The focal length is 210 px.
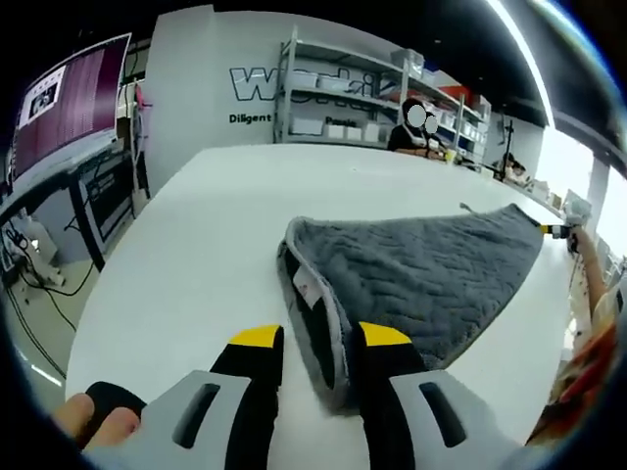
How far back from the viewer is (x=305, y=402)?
0.09 metres

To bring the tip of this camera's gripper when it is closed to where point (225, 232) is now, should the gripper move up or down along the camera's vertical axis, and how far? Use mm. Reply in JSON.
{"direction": "up", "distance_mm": 54}

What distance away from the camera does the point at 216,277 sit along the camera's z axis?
0.17 m

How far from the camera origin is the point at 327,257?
6.79 inches

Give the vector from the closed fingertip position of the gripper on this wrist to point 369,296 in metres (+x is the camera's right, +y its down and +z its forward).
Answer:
(0.039, -0.008, 0.013)

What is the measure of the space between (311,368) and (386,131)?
3.01 metres

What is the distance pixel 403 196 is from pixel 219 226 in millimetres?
354

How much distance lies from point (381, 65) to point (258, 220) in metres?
2.75

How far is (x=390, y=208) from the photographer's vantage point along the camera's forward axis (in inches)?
13.49

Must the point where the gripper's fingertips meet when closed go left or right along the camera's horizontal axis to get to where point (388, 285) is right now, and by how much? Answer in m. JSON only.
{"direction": "right", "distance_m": 0.054}

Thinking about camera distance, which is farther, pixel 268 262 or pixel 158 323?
pixel 268 262

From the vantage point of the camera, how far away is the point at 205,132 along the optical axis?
1948 mm

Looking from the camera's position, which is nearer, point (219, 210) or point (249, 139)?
point (219, 210)

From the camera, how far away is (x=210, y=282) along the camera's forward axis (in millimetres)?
163

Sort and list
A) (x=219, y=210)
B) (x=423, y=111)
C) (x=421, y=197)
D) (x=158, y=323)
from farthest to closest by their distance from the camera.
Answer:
1. (x=423, y=111)
2. (x=421, y=197)
3. (x=219, y=210)
4. (x=158, y=323)

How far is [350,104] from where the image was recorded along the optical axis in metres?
2.49

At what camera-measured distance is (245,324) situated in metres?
0.13

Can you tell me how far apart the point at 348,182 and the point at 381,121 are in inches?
115.74

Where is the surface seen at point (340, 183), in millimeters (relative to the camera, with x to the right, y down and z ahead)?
(49, -110, 433)

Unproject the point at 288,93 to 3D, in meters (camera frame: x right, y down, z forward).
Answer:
(-0.281, -1.380, 1.673)

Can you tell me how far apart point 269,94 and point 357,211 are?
2.51 meters

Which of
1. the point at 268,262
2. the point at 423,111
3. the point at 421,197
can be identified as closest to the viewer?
the point at 268,262

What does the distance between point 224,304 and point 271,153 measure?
0.69 metres

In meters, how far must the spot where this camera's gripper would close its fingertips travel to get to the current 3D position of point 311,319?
0.01

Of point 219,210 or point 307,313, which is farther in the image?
point 219,210

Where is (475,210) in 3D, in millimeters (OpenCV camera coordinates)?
(396, -63, 408)

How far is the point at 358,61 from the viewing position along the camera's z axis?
6.102ft
